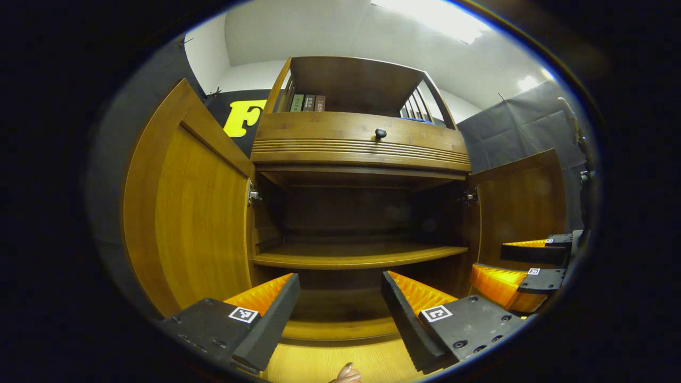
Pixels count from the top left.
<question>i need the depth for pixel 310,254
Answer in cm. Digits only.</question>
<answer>39.8</answer>
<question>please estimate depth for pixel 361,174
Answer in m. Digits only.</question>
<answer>0.370</answer>
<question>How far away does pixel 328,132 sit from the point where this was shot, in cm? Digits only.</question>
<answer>35.6</answer>
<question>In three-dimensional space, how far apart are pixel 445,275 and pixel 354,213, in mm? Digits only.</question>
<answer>432</answer>
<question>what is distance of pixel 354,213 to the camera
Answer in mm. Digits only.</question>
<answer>664</answer>
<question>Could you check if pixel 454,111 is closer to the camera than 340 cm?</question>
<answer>Yes</answer>
